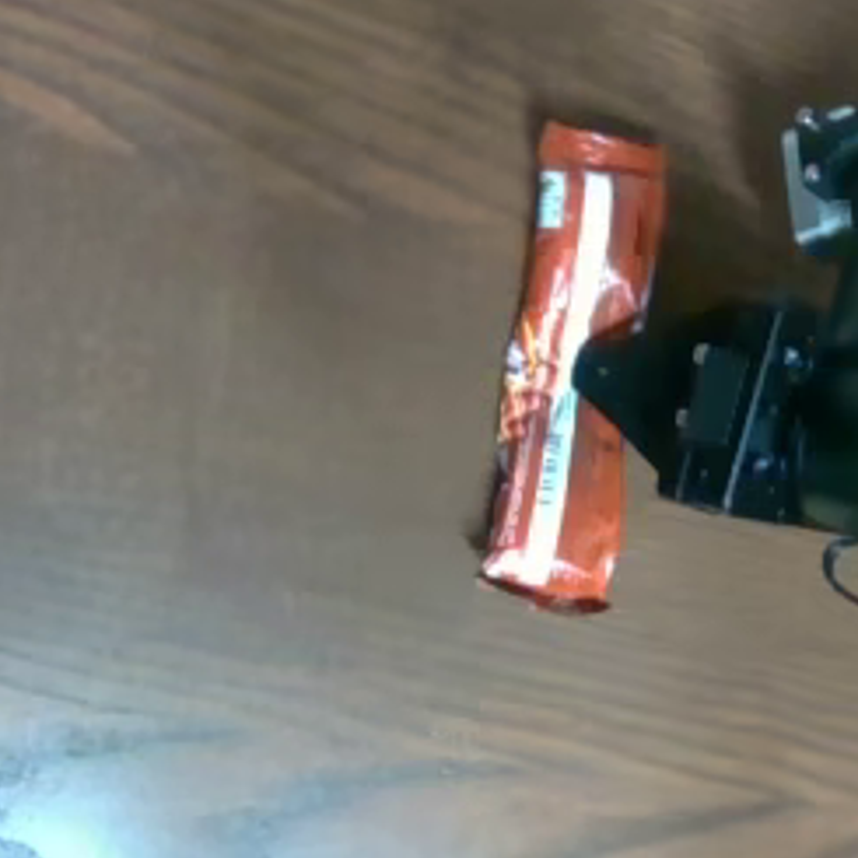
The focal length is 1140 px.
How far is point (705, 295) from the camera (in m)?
0.436
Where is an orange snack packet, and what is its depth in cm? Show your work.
Pixel: (558, 516)
Endpoints: (544, 604), (605, 135)
Apparent span = √((605 − 544)² + (604 − 135)²) = 473 px
Actual span ≈ 16.9 cm
Distance = focal length × actual span / apparent span = 1140 × 16.9 / 473 = 40.7 cm
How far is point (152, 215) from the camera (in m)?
0.374
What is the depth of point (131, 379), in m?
0.372
